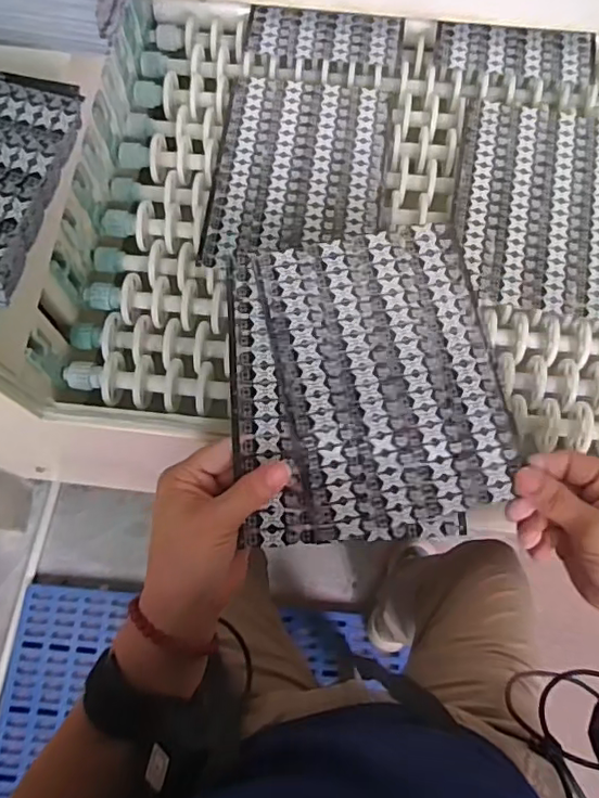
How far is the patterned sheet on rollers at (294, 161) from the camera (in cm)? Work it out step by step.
Edges: (213, 174), (384, 174)
Actual size ≈ 14.3 cm
Size in pixels = 384 - 213 = 171 px
Focal length ≈ 620 px
Distance = focal length × actual size / size in pixels = 620 × 14.3 / 171 = 51.8 cm
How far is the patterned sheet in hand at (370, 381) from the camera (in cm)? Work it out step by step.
Edges: (364, 235), (422, 532)
Actual size ≈ 19.8 cm
Size in pixels = √((422 - 364)² + (532 - 235)²) = 303 px
Distance = focal length × actual size / size in pixels = 620 × 19.8 / 303 = 40.5 cm
